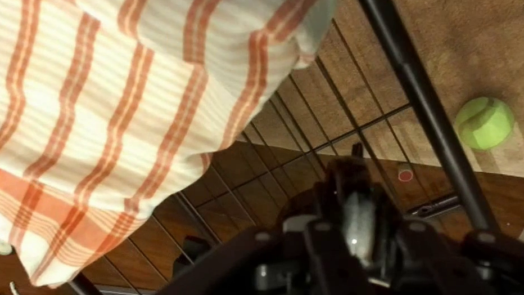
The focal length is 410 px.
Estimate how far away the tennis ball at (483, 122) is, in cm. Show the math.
True size ≈ 6.2 cm
Edge pixels: (472, 99), (495, 145)
Size in the image = sqrt((495 - 472)^2 + (145 - 99)^2) = 51 px
Distance = focal length * true size / size in the image = 410 * 6.2 / 51 = 49.8 cm
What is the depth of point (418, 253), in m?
0.110
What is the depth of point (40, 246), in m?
0.289
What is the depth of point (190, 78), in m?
0.213
